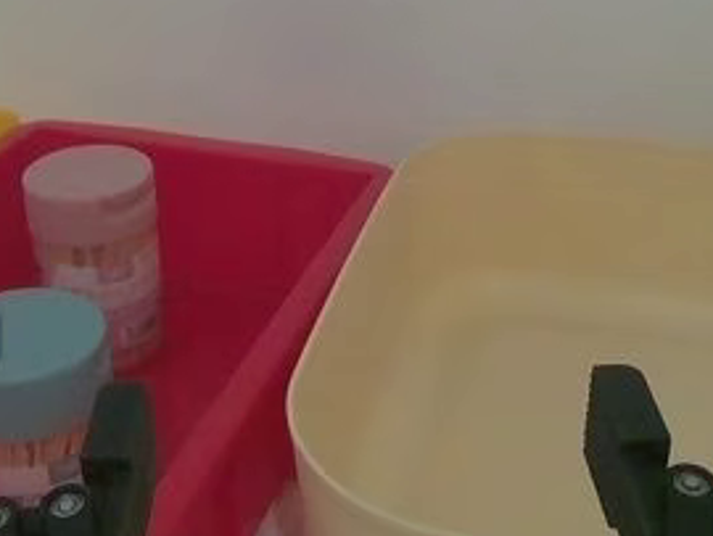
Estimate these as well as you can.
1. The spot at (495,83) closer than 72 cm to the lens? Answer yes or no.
yes
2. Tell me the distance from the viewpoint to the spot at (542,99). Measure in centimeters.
It's about 48.9 cm away.
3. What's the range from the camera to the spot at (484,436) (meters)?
The camera is 0.397 m from the spot at (484,436).
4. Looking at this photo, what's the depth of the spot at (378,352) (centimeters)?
I'd estimate 39.8 cm.
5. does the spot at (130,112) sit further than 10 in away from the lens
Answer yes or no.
yes
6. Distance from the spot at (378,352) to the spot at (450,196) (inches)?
approx 3.5 in
